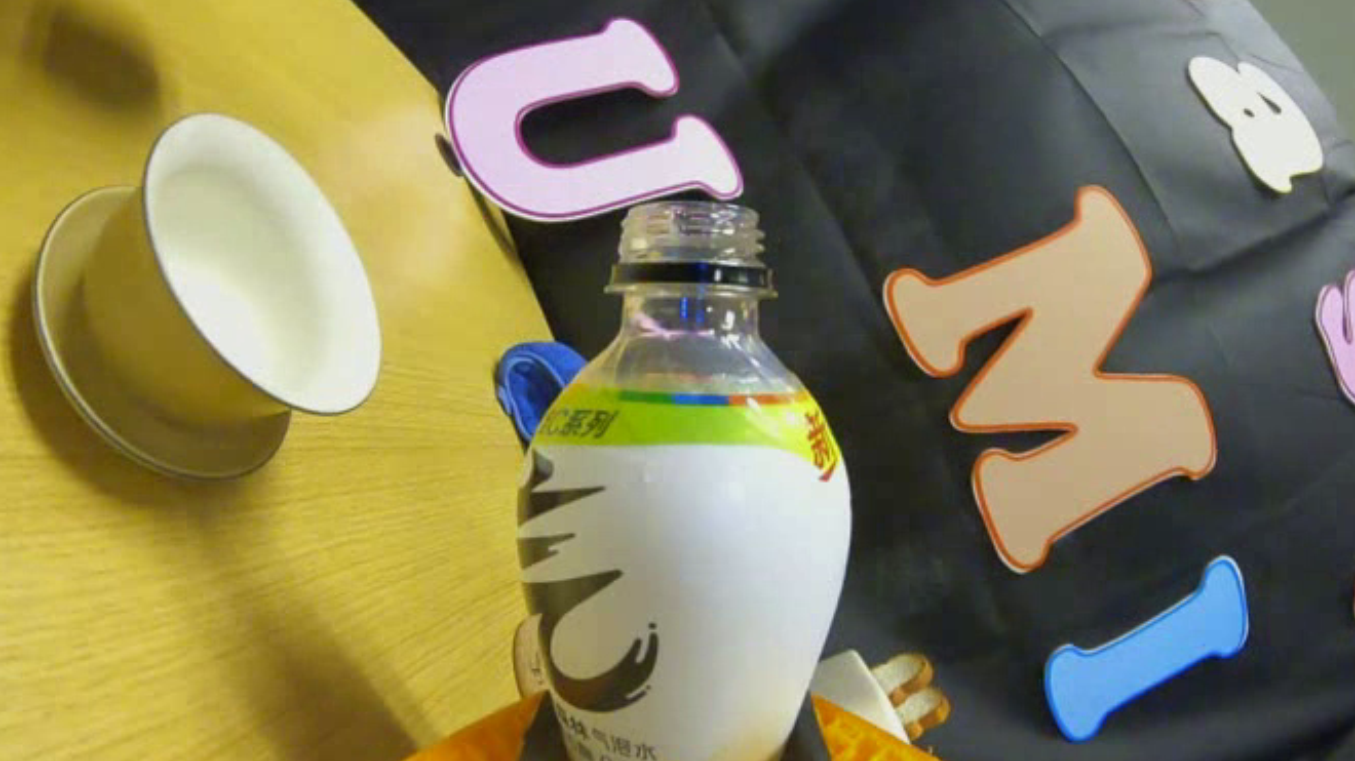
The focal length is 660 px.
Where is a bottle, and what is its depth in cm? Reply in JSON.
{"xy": [684, 499], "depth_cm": 9.7}
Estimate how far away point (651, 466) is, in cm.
9.8
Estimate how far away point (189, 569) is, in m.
0.16
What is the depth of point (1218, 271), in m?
0.60
